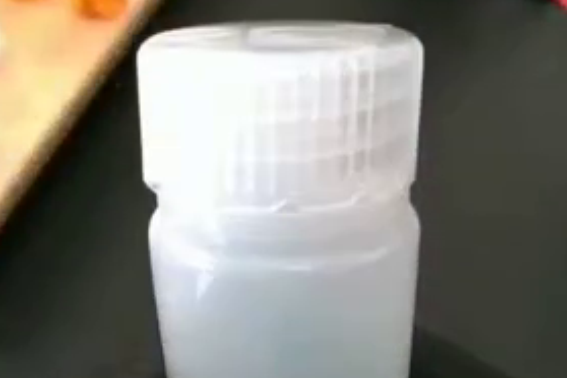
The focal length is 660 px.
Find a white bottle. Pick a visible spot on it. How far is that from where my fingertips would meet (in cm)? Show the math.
Where the fingertips would meet: at (280, 342), depth: about 11.0 cm
White bottle: at (279, 271), depth: about 7.4 cm
Forward = object depth - fingertip depth = 7.4 - 11.0 = -3.6 cm
Right of the fingertips: about -0.3 cm
Down from the fingertips: about -1.4 cm
Distance = sqrt(forward^2 + right^2 + down^2) = sqrt((-3.6)^2 + (-0.3)^2 + (-1.4)^2) = 3.9 cm
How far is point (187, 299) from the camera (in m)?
0.081
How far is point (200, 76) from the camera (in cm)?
7.2
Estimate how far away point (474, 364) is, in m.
0.085
